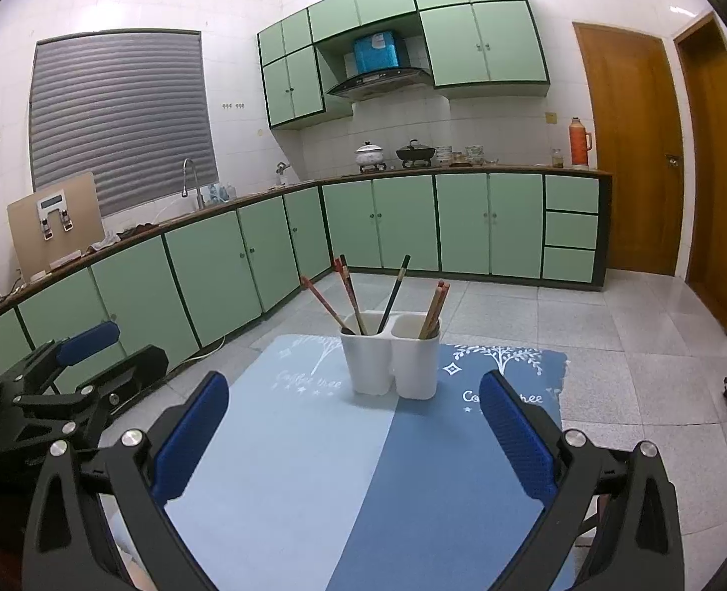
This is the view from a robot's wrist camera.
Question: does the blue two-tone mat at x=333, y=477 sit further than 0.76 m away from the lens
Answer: No.

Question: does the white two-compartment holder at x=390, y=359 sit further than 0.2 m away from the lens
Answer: Yes.

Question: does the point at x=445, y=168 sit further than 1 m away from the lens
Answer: Yes.

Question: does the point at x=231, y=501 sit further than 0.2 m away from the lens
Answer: Yes.

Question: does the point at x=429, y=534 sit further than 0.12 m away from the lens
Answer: Yes.

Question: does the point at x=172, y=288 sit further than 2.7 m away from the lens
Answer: No.

